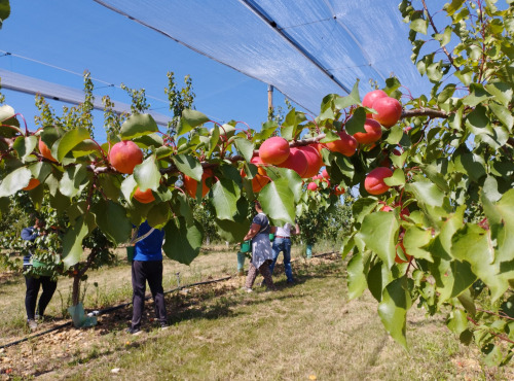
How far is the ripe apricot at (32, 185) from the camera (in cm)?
85.7
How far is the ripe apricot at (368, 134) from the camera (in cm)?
94.4
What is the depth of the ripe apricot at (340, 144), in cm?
91.5
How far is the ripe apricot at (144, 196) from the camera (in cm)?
81.8
